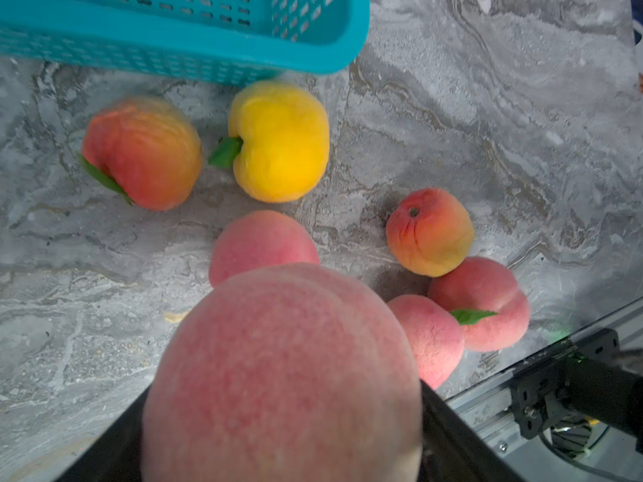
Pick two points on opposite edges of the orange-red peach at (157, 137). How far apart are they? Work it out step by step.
True size ≈ 5.5 cm
Edge pixels: (117, 183), (180, 113)
Size in pixels = √((180 - 117)² + (183 - 113)²) = 94 px
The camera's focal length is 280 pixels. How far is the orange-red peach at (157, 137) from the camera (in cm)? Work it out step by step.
Depth = focal length × true size / size in pixels = 280 × 5.5 / 94 = 16.4 cm
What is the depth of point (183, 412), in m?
0.061
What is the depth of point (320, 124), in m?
0.189
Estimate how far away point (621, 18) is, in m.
0.398
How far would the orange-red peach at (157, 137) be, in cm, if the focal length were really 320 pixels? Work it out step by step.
Depth = focal length × true size / size in pixels = 320 × 5.5 / 94 = 18.7 cm
